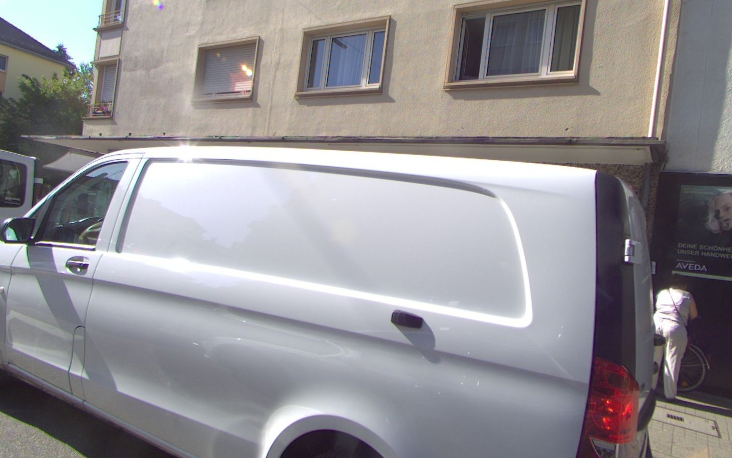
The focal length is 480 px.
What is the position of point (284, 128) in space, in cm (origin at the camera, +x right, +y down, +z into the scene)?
(-180, -216, 1084)

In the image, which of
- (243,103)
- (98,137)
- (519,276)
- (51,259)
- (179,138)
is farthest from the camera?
(98,137)

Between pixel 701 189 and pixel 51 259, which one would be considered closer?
pixel 51 259

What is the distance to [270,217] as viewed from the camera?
2319 mm

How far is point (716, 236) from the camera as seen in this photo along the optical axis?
5.99 meters

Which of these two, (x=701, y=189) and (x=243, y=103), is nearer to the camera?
(x=701, y=189)

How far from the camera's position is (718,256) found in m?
5.97

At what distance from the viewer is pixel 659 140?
561cm

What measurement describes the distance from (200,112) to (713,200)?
1133 cm

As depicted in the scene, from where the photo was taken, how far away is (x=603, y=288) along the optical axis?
1.42 metres

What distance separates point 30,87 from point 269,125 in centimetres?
3432

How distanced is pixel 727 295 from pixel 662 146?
213cm

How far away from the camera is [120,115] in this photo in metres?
14.8

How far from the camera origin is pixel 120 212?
9.66ft

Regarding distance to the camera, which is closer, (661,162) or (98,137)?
(661,162)

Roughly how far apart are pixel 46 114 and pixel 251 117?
33.9 m

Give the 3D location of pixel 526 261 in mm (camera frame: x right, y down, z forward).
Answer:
(525, 101, 1526)

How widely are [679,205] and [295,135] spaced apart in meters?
7.46

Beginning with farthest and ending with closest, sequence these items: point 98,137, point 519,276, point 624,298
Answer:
point 98,137
point 519,276
point 624,298

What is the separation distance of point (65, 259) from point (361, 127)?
23.3ft

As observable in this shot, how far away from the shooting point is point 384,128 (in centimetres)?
927

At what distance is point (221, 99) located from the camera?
12116 mm

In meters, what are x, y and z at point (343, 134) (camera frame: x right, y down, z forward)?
(-0.46, -1.85, 9.86)
